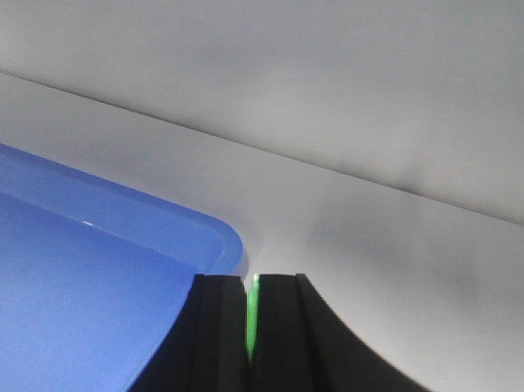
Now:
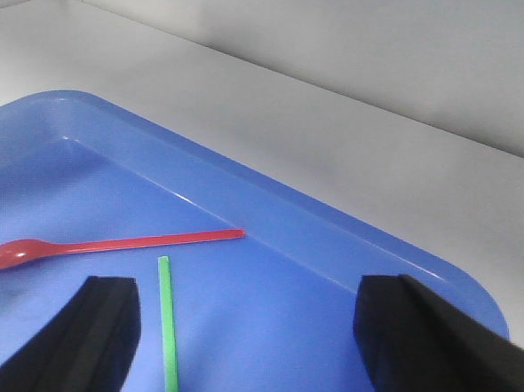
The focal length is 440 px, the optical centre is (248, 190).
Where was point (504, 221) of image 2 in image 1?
[277, 199]
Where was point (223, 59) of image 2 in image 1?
[73, 98]
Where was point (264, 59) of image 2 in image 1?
[109, 97]
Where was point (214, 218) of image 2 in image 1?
[46, 211]
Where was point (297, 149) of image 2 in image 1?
[127, 161]
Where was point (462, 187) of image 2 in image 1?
[252, 180]
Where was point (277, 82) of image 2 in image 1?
[119, 114]
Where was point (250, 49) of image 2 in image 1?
[97, 89]
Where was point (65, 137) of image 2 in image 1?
out of view
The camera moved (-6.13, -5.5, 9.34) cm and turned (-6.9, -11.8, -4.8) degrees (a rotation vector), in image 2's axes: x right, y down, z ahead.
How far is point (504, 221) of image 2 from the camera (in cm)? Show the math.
In image 1: (277, 199)
Lens distortion: small
With the camera's turn undone = (277, 199) rotated by (6.9, 11.8, 4.8) degrees = (372, 152)
Shift in x = 372 - 504 = -132 px
Pixels from centre = 372 - 248 = 124 px
Depth = (focal length × move right - pixels from centre × move ahead) / shift = (440 × (-6.13) - 124 × 9.34) / (-132) = (-2697.2 - 1158.16) / (-132) = -3855.36 / (-132) = 29.2 cm
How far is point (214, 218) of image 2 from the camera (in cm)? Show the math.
In image 1: (46, 211)
Lens distortion: small
With the camera's turn undone = (46, 211) rotated by (6.9, 11.8, 4.8) degrees = (148, 146)
Shift in y = 146 - 218 = -72 px
Pixels from centre = 146 - 190 = -44 px
Depth = (focal length × move down - pixels from centre × move ahead) / shift = (440 × (-5.5) - (-44) × 9.34) / (-72) = (-2420 - (-410.96)) / (-72) = -2009.04 / (-72) = 27.9 cm
